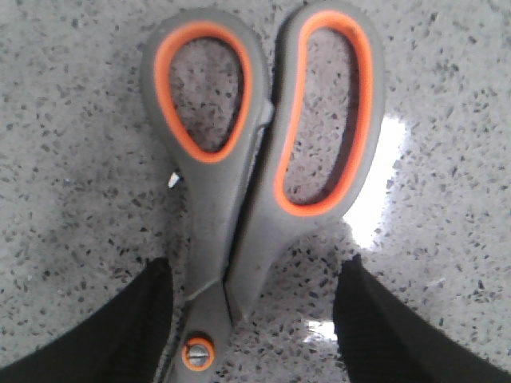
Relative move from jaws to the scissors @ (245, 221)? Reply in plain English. Your fingertips get to the scissors @ (245, 221) if you move the hand 0.3 centimeters left, 1.4 centimeters up and 1.6 centimeters forward.
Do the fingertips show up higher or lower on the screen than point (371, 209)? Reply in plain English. The fingertips are lower in the photo.
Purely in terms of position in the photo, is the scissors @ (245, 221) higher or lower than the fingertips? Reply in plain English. In the photo, the scissors @ (245, 221) appears higher than the fingertips.
